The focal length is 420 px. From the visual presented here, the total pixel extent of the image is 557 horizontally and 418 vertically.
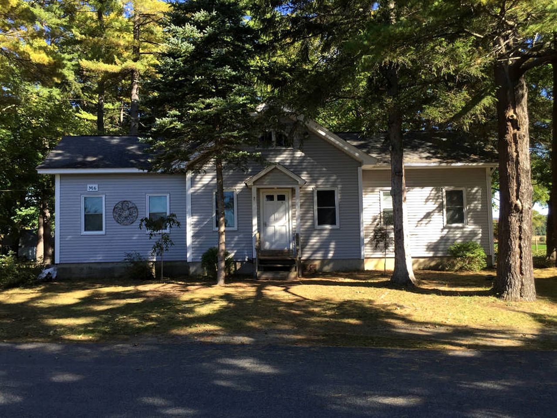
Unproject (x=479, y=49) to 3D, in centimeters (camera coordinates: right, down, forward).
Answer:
(438, -348, 916)

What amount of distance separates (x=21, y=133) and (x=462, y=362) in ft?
60.1

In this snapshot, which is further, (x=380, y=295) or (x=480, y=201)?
(x=480, y=201)

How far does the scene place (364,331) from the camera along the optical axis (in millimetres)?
7348

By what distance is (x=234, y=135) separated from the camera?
10672 millimetres

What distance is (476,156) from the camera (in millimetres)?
14734

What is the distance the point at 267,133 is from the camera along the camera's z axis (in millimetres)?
13055

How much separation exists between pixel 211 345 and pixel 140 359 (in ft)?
3.75

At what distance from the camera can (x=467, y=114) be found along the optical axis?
1034 cm

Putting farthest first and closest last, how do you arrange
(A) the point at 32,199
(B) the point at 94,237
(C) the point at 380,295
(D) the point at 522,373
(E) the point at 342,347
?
(A) the point at 32,199 > (B) the point at 94,237 > (C) the point at 380,295 > (E) the point at 342,347 > (D) the point at 522,373

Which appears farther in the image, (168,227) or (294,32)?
(168,227)

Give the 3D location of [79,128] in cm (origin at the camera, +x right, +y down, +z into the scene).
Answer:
(-1005, -407, 2114)

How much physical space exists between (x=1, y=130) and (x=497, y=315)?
18158mm

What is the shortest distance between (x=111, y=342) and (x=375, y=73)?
8.62 m

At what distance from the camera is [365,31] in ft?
26.4

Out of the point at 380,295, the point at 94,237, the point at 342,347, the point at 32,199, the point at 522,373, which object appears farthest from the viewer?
the point at 32,199

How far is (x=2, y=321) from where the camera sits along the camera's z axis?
27.1 feet

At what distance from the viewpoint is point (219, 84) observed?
10.8 meters

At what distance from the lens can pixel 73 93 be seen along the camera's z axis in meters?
23.3

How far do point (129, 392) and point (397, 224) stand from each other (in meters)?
8.44

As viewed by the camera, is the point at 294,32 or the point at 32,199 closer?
the point at 294,32

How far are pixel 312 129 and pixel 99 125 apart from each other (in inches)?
591

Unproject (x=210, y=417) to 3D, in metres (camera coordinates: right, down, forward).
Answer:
(-0.61, 1.86, 3.75)
